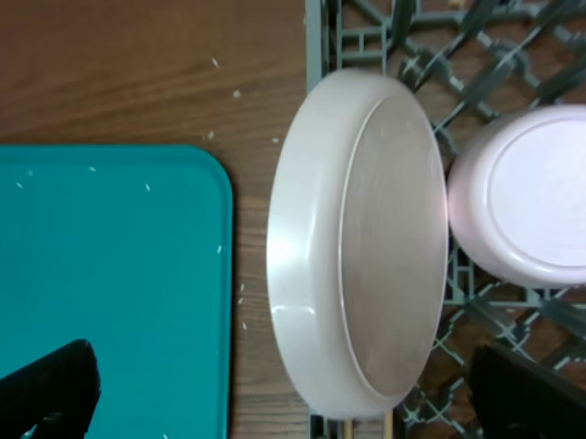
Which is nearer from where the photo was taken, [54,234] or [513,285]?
[513,285]

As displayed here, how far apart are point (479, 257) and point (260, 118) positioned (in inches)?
8.18

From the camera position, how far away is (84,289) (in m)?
0.376

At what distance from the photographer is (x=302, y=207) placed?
0.146 m

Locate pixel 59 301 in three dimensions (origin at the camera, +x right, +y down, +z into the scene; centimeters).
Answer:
(-22.9, 8.1, 38.1)

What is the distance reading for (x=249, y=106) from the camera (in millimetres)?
350

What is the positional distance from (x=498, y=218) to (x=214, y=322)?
0.802 feet

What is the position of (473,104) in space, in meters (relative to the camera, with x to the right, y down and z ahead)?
(0.138, -0.088, 0.305)

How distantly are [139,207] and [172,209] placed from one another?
0.110 ft

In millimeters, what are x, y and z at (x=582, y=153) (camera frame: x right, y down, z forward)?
(153, -35, 211)

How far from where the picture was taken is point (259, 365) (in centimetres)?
34.8

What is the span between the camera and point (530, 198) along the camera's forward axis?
21.9 cm

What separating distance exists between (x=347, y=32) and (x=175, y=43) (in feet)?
0.526

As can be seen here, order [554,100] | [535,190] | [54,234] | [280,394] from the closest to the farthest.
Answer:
[535,190]
[554,100]
[280,394]
[54,234]

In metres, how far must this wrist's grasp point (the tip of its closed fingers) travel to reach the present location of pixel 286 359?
0.063

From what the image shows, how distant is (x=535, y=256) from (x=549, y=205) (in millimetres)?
29

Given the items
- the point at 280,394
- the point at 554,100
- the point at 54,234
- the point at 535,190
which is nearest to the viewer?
the point at 535,190

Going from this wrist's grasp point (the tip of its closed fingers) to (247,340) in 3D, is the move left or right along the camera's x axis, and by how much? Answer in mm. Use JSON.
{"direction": "left", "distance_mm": 38}

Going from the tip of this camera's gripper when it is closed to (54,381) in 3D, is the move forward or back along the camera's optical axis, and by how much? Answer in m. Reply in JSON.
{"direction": "back", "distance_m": 0.018}

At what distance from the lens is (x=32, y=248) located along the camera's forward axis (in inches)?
15.22

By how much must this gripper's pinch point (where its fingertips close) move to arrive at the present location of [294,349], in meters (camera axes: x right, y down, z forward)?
(0.003, 0.015, 0.057)

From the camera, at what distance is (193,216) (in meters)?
0.357

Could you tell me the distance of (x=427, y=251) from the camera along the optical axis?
0.237 m

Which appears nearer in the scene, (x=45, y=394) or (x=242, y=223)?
(x=45, y=394)

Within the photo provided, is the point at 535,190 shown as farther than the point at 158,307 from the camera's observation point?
No

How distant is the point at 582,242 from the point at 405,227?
9.6cm

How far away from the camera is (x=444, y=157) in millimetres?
317
